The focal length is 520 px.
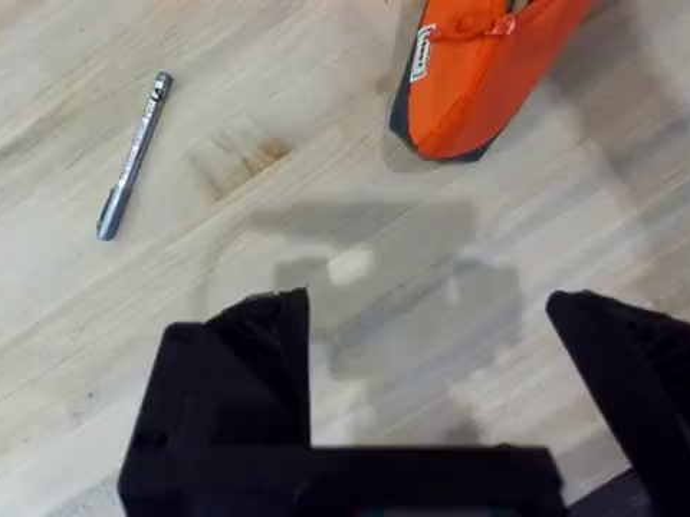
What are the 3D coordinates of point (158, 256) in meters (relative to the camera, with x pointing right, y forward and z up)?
(-0.153, 0.419, 0.002)

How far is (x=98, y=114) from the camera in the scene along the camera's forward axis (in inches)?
16.41

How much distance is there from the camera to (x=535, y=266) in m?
0.425

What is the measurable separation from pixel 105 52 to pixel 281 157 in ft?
0.549

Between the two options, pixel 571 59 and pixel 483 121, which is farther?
pixel 571 59

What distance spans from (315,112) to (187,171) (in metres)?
0.114

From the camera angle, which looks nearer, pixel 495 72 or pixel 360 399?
pixel 495 72

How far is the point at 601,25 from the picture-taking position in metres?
0.424

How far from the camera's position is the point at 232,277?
42.1 centimetres

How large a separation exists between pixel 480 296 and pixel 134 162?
29.8 centimetres

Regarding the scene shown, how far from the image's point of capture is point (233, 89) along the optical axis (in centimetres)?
41.9

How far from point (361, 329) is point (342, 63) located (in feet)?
0.700

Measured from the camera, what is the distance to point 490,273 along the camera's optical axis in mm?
425

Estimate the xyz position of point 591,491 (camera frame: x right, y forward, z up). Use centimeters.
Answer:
(19.6, 42.9, -18.6)

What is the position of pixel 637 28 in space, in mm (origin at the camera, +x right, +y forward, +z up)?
(226, 424, 179)

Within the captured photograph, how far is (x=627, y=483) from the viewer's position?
428mm

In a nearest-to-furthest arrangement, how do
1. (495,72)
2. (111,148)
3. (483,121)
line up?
(495,72) < (483,121) < (111,148)

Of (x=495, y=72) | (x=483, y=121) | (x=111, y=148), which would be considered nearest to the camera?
(x=495, y=72)

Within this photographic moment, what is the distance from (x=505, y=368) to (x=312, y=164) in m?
0.224

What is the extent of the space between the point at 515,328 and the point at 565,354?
4.4cm

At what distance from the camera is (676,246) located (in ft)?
1.402

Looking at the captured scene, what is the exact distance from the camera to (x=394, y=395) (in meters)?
0.425

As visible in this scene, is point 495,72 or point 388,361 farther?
point 388,361
